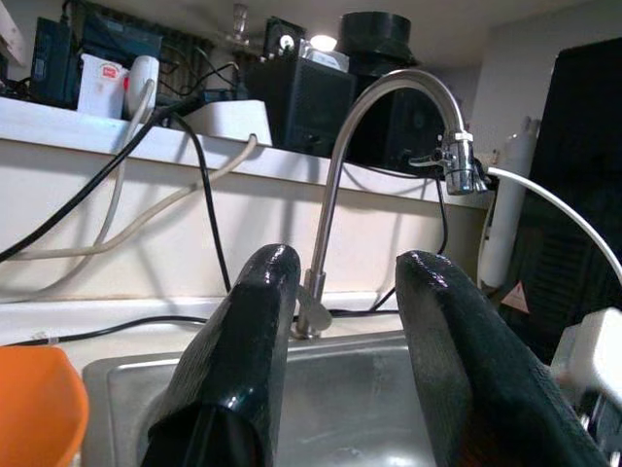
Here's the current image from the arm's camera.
Which one is more distant from the lens: the faucet at (389, 87) or point (382, 232)?
(a) the faucet at (389, 87)
(b) point (382, 232)
(b)
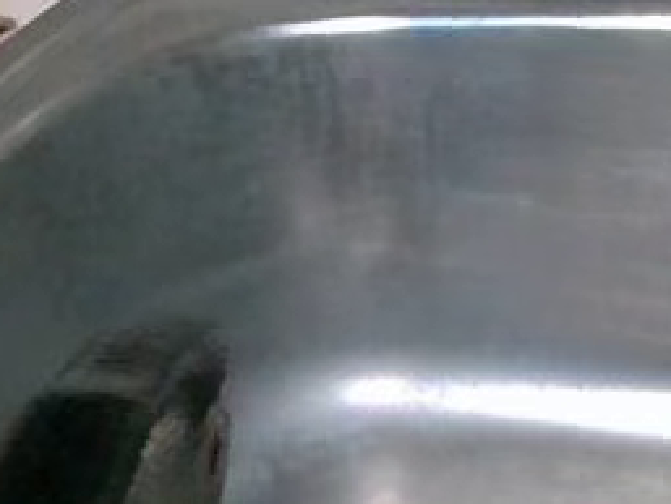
Which one is more distant from the lens: point (330, 369) or point (118, 147)?
(a) point (118, 147)
(b) point (330, 369)
(b)
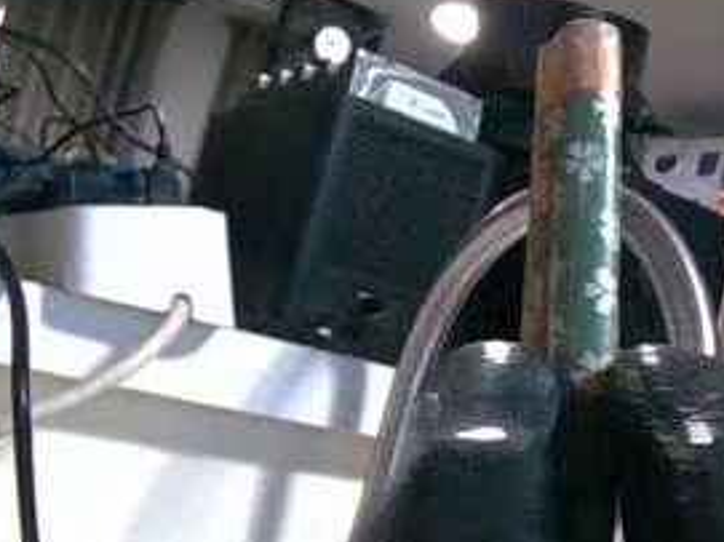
Which one is more distant from the lens: point (257, 519) or point (562, 404)?
(a) point (562, 404)
(b) point (257, 519)
(b)
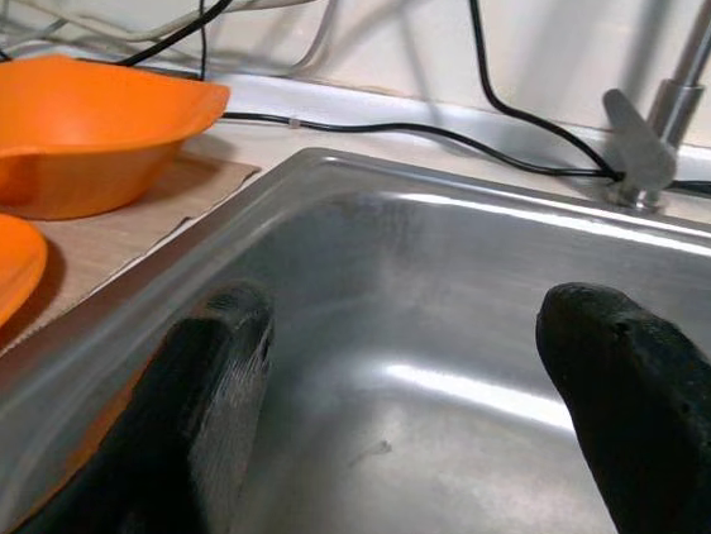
Which one is more distant from the lens: point (648, 408) or point (469, 177)?
(a) point (469, 177)
(b) point (648, 408)
(a)
